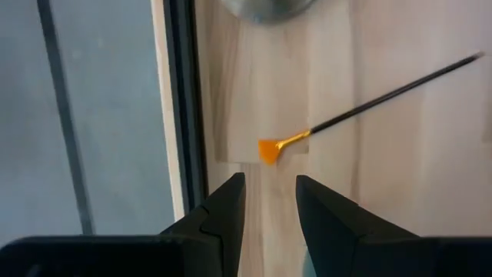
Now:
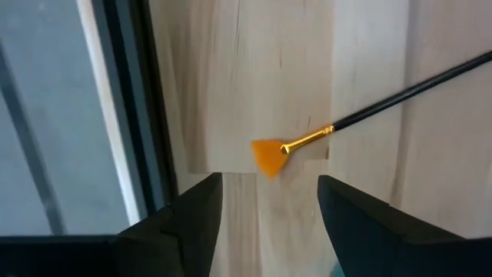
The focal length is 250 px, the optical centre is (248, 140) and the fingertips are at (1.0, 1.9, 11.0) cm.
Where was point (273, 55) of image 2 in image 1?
[272, 84]
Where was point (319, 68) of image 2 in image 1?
[300, 93]
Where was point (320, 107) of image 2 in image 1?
[301, 118]
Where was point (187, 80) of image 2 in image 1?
[218, 97]
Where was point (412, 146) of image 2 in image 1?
[364, 147]
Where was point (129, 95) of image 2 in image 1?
[183, 106]
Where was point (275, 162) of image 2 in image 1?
[272, 155]
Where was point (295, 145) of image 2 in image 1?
[285, 143]
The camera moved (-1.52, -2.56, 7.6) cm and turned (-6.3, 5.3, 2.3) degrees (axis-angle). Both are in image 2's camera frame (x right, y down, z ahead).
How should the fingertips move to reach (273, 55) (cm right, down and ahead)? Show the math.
In image 1: (272, 84)
Lens distortion: small
With the camera's turn undone = (272, 84) rotated by (6.3, -5.3, -2.3) degrees = (246, 54)
Parallax in x = 246 - 273 = -27 px
Pixels from centre = 246 - 248 = -2 px
Depth = (focal length * move right - pixels from centre * move ahead) / parallax = (250 * (-1.52) - (-2) * 7.6) / (-27) = (-380 - (-15.2)) / (-27) = -364.8 / (-27) = 13.5 cm
Right of the camera = (x - centre x) * depth / focal length = (273 - 248) * 13.5 / 250 = 1.4 cm
Down from the camera = (y - centre y) * depth / focal length = (55 - 140) * 13.5 / 250 = -4.6 cm
Offset = (right, down, depth) - fingertips = (1.4, -4.6, 13.5) - (1.0, 1.9, 11.0) = (0.4, -6.5, 2.5) cm
Would the fingertips close on that exact spot? no
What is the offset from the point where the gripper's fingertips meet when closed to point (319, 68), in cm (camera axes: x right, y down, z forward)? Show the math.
In image 1: (300, 93)
Lens distortion: small
With the camera's turn undone = (300, 93) rotated by (6.3, -5.3, -2.3) degrees = (275, 63)
Parallax in x = 275 - 319 = -44 px
Pixels from centre = 275 - 248 = 27 px
Depth = (focal length * move right - pixels from centre * move ahead) / parallax = (250 * (-1.52) - 27 * 7.6) / (-44) = (-380 - 205.2) / (-44) = -585.2 / (-44) = 13.3 cm
Right of the camera = (x - centre x) * depth / focal length = (319 - 248) * 13.3 / 250 = 3.8 cm
Down from the camera = (y - centre y) * depth / focal length = (68 - 140) * 13.3 / 250 = -3.8 cm
Offset = (right, down, depth) - fingertips = (3.8, -3.8, 13.3) - (1.0, 1.9, 11.0) = (2.8, -5.7, 2.3) cm
Would the fingertips close on that exact spot? no
